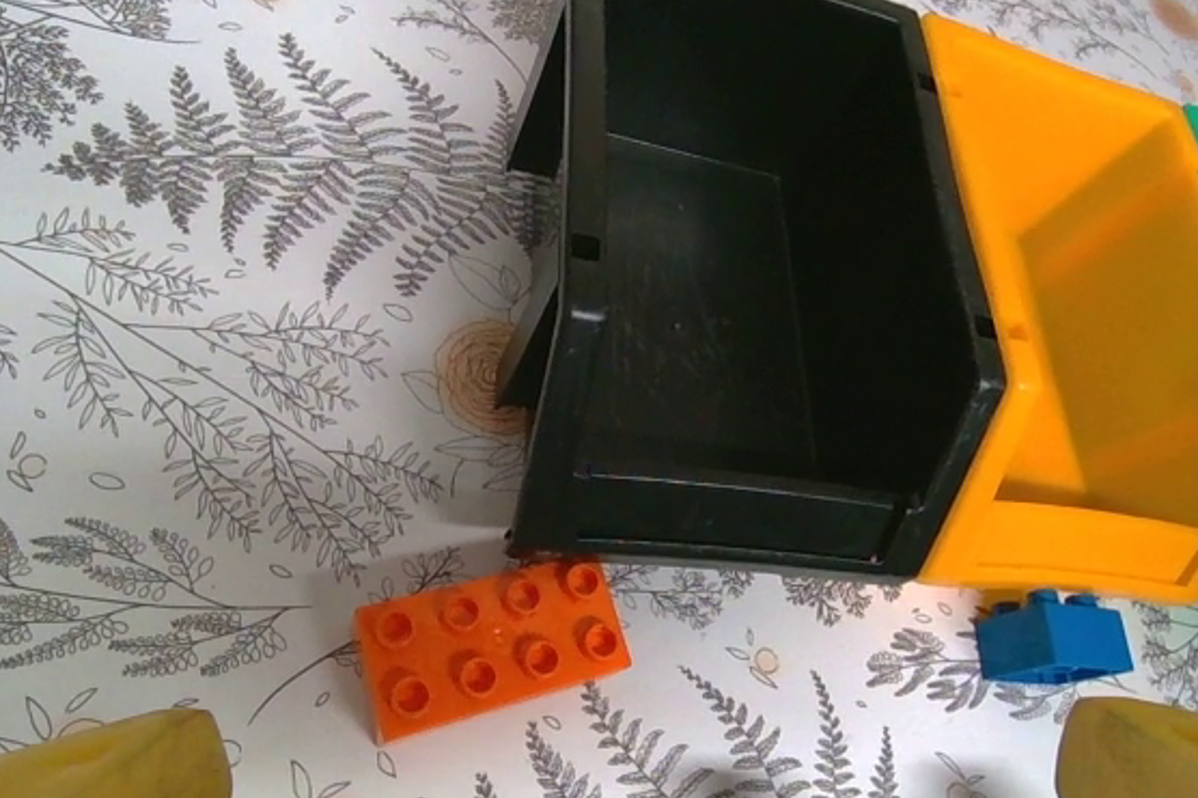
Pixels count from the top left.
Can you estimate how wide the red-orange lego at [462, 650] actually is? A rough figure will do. 3 cm
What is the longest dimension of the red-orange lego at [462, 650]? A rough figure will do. 6 cm
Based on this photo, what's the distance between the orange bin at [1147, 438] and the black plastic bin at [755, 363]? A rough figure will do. 15 cm
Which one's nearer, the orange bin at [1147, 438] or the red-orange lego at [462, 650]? the red-orange lego
